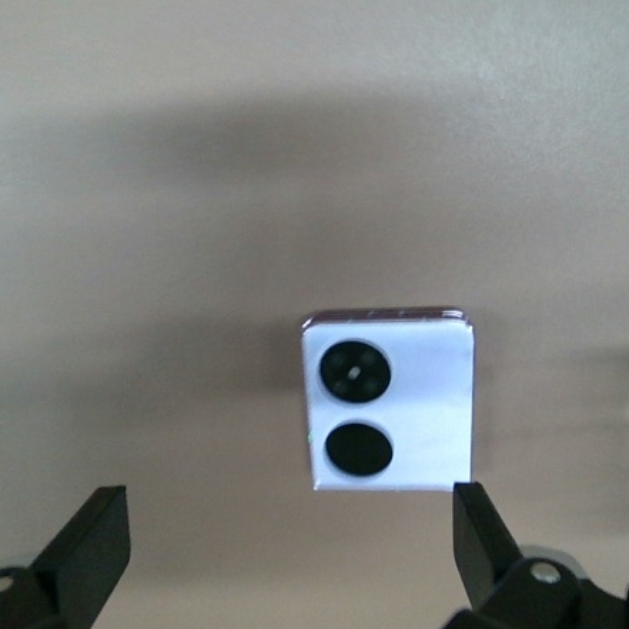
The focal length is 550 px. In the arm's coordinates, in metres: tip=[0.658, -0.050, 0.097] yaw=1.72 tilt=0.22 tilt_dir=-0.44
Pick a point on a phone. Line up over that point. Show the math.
Phone: pixel (388, 371)
Where the gripper would land: (326, 364)
Offset right in the image ≈ 0.028 m
Offset up in the image ≈ -0.003 m
Image right, in the arm's axes = (cos(yaw), sin(yaw)) = (cos(1.72), sin(1.72)) = (-0.149, 0.989)
Image up, in the arm's axes = (-sin(yaw), cos(yaw)) = (-0.989, -0.149)
Move = offset right * image right + offset up * image up = 0.028 * (-0.149, 0.989) + (-0.003) * (-0.989, -0.149) = (-0.001, 0.028) m
Target = tip + move = (0.658, -0.050) + (-0.001, 0.028) = (0.657, -0.022) m
Distance to move = sqrt((-0.001)^2 + 0.028^2) = 0.028 m
Lined up before moving (within 0.02 m)? 0.028 >= 0.02, so no
